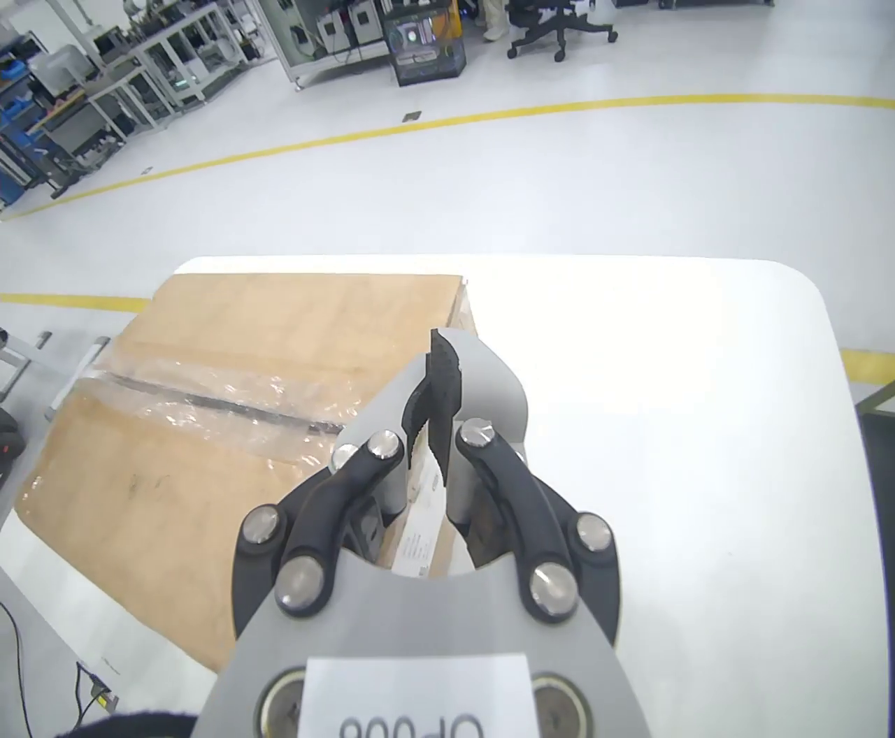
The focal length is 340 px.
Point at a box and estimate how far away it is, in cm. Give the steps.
Position in the image: (141, 488)
Edges: (102, 588), (335, 275)
Size in the image = √((335 − 102)² + (588 − 275)²) = 390 px
Physical size ≈ 24.2 cm
Depth = focal length × physical size ÷ size in the image = 340 × 24.2 ÷ 390 = 21.1 cm
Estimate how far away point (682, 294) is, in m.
0.344
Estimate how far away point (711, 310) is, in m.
0.328
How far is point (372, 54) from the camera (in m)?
2.472
